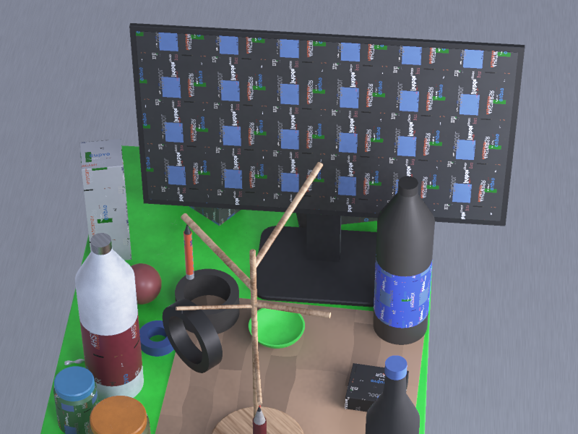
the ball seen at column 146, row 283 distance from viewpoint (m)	2.94
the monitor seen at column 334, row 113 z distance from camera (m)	2.80
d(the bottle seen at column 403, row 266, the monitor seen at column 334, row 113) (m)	0.26
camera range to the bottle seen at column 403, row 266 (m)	2.79
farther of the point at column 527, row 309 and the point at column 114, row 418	point at column 527, row 309
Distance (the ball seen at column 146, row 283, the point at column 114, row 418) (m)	0.34
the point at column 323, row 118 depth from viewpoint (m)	2.81
